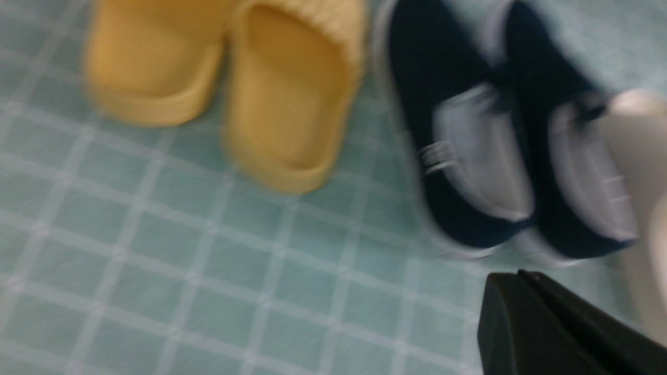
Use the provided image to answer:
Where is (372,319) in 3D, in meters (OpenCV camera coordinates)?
(0.026, 0.091, 0.339)

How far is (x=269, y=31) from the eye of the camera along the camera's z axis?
367 millimetres

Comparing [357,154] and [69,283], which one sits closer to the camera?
[69,283]

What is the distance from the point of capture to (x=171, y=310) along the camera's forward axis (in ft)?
0.992

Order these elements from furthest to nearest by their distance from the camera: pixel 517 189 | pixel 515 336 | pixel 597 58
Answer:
pixel 597 58
pixel 517 189
pixel 515 336

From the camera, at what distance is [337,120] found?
0.358 m

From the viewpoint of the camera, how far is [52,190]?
0.311 meters

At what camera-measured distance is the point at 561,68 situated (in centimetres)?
39.5

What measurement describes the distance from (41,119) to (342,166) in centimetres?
22.0

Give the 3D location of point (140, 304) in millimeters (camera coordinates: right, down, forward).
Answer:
(-123, 71, 299)

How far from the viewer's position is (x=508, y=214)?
12.29 inches

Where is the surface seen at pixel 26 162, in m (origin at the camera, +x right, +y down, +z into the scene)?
(-0.205, -0.020, 0.312)

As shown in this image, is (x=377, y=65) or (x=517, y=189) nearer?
(x=517, y=189)

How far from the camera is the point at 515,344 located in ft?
0.286

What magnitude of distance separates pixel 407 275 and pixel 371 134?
0.131 metres

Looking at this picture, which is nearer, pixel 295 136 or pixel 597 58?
pixel 295 136

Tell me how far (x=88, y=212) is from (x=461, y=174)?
0.817ft

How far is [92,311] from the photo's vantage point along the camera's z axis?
29.0 cm

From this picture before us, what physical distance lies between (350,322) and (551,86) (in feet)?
0.817

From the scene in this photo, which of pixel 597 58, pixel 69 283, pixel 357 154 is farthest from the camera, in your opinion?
pixel 597 58

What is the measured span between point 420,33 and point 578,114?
0.473 feet

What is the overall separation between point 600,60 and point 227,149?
0.463 metres

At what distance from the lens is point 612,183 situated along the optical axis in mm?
390
